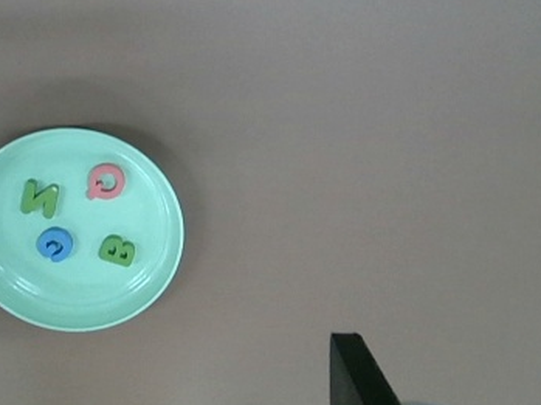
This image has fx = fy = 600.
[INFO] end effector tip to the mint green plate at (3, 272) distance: 433 mm
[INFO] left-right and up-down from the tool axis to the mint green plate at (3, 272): left by 161 mm, down by 121 mm
